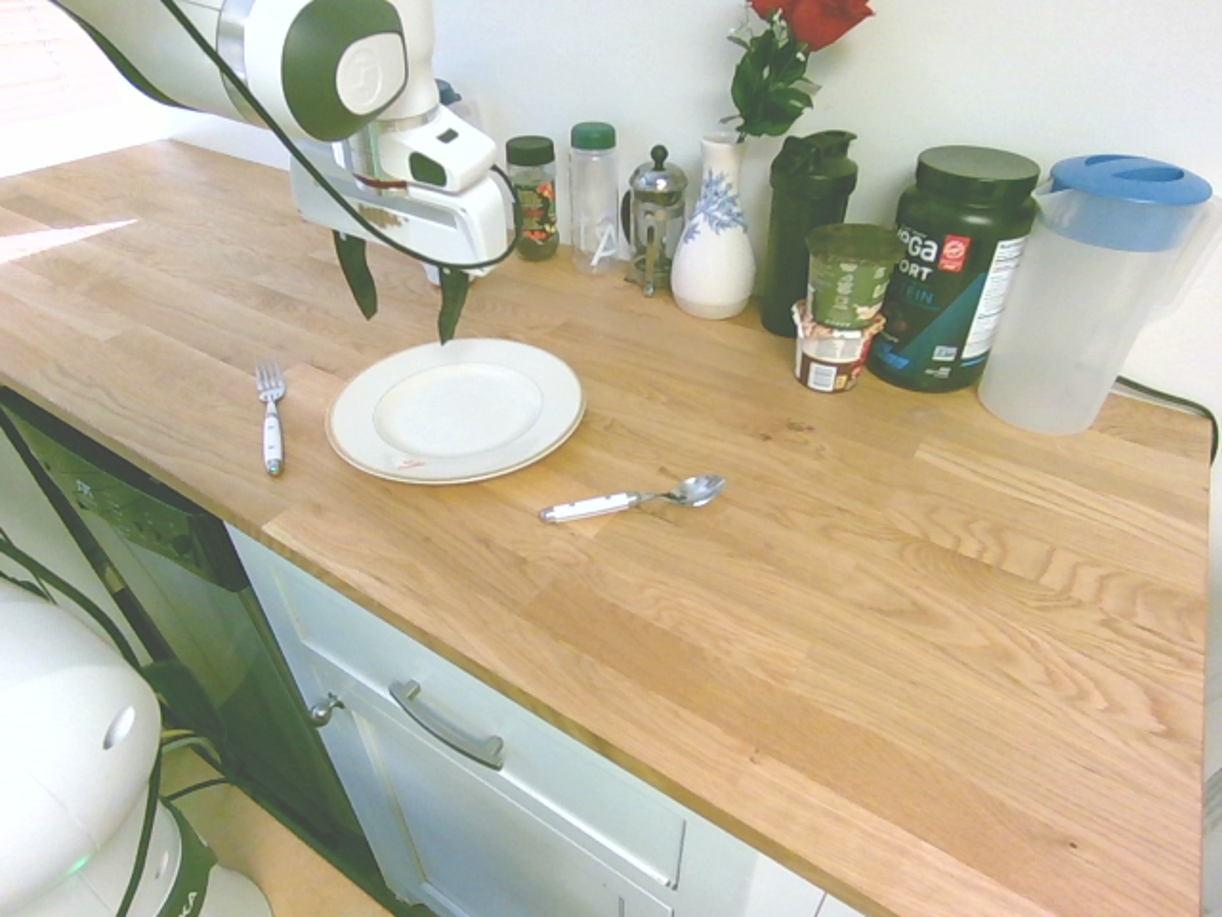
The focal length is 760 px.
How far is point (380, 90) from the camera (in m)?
0.50
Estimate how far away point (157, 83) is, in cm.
49.2
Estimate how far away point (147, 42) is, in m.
0.47
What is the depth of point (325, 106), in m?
0.47
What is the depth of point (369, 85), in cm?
48.8
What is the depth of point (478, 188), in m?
0.61
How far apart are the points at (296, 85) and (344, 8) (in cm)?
5.5
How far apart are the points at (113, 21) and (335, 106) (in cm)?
13.5
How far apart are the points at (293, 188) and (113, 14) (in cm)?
21.6
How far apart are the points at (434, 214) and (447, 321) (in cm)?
11.0
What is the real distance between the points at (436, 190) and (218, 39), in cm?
17.6
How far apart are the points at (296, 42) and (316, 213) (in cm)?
24.2
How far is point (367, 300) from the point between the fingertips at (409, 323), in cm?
4.5
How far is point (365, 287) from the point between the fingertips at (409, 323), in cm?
5.2
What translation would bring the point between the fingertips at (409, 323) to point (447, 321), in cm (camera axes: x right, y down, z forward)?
4.6, 0.5, -3.9
